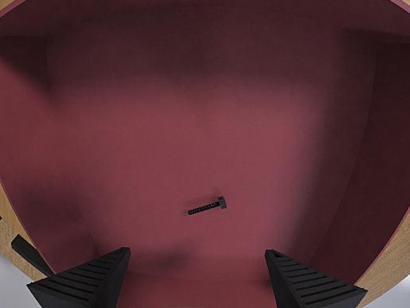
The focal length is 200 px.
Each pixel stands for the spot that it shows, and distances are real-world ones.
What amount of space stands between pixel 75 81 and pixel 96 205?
0.375ft

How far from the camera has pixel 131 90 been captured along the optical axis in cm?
12.5

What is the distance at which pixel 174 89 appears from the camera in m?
0.124

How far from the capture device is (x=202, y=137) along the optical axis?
0.137 metres

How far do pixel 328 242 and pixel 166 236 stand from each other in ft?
0.530

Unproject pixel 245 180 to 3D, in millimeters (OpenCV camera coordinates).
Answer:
(30, 20, 150)

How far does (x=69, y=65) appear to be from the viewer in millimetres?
117

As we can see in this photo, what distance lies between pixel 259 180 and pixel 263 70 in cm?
8.0

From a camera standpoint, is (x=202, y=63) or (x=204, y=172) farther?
(x=204, y=172)

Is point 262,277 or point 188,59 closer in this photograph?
point 188,59

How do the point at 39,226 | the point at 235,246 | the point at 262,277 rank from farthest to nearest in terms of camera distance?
1. the point at 262,277
2. the point at 235,246
3. the point at 39,226

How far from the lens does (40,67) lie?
108 mm

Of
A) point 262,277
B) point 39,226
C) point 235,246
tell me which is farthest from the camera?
point 262,277

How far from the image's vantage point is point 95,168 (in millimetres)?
152

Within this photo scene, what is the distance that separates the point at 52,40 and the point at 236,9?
135 mm

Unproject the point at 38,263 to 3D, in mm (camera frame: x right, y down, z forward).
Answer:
(-1102, 707, 869)

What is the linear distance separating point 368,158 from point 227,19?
0.141 meters

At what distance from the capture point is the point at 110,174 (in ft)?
0.502

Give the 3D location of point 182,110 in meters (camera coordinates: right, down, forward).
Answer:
(-0.015, -0.029, 0.130)

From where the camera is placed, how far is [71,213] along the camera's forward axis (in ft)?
0.515

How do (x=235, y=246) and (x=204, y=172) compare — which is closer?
(x=204, y=172)

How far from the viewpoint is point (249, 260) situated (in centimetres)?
19.0

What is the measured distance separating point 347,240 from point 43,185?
0.255 m
